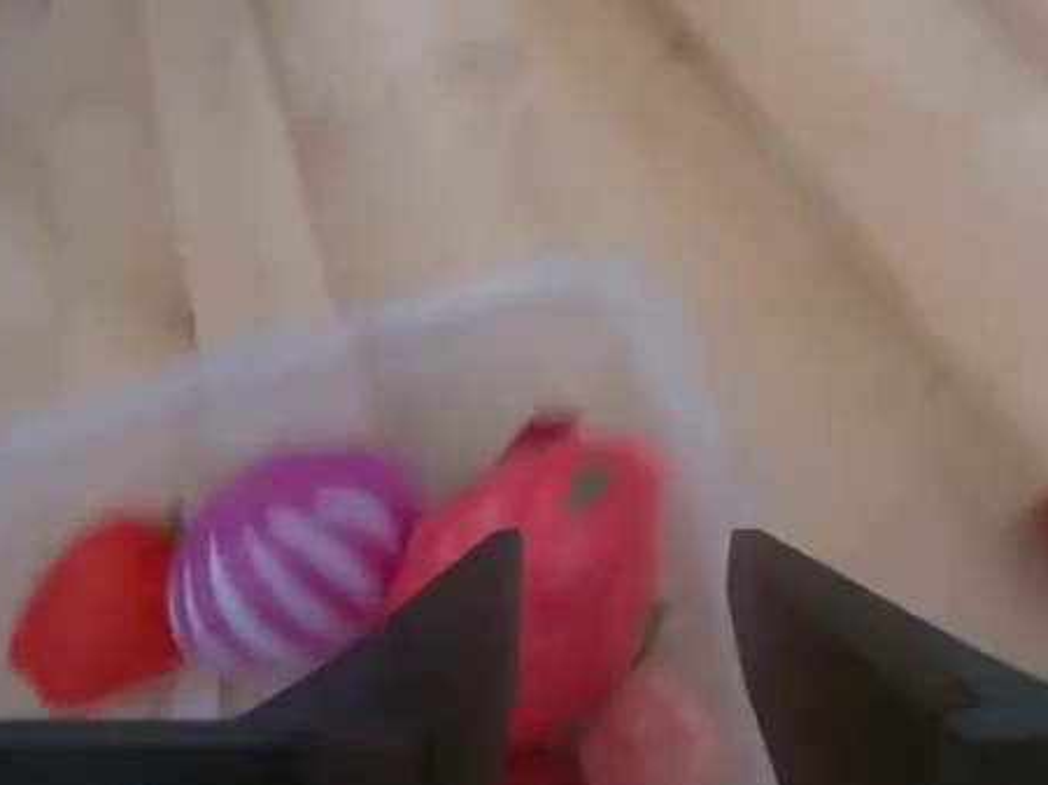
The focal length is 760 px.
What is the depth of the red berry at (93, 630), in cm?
19.1
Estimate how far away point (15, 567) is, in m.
0.213
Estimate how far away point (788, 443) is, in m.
0.180
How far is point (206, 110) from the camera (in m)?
0.280
